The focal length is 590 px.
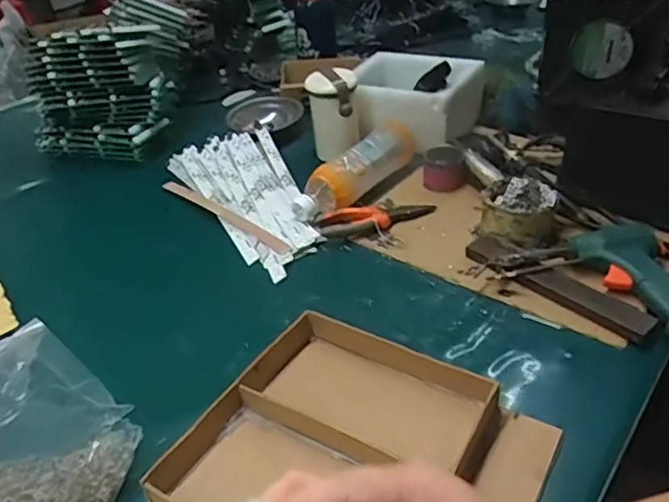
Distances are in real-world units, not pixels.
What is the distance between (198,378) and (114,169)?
49.7 cm

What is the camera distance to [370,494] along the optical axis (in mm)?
230

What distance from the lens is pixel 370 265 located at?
695 millimetres

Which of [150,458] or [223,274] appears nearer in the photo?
[150,458]

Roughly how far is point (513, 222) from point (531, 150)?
0.216 meters

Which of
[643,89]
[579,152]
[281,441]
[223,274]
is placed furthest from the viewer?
[579,152]

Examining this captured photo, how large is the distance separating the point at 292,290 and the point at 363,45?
82.6 cm

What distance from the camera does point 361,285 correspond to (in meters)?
0.666

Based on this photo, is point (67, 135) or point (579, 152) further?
point (67, 135)

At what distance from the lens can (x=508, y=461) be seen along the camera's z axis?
0.468 meters

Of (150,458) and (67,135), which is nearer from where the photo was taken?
(150,458)

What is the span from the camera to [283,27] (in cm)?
136.2

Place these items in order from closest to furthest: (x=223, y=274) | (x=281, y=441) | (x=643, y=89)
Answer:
(x=281, y=441), (x=643, y=89), (x=223, y=274)

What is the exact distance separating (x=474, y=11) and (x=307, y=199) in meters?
0.942

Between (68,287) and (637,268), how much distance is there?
2.072 feet

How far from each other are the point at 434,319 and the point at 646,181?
0.394 meters

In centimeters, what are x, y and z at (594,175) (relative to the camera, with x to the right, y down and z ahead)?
(34.2, -9.9, 78.2)

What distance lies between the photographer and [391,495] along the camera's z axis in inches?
9.18

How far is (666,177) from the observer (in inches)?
30.27

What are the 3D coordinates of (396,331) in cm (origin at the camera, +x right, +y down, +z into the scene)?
(6.4, 8.2, 60.6)

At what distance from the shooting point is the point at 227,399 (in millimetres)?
520

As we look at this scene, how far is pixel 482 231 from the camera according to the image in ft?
2.293

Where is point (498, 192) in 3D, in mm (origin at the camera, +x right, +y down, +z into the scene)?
(194, -69, 702)
